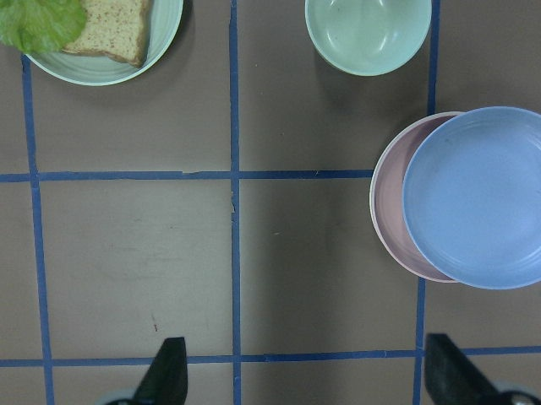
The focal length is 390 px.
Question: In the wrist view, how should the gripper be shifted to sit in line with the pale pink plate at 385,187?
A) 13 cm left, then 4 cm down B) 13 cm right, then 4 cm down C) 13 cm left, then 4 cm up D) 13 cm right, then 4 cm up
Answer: D) 13 cm right, then 4 cm up

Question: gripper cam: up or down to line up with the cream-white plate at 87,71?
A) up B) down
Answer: A) up

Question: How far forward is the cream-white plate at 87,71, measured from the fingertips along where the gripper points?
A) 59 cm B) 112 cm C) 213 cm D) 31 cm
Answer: D) 31 cm

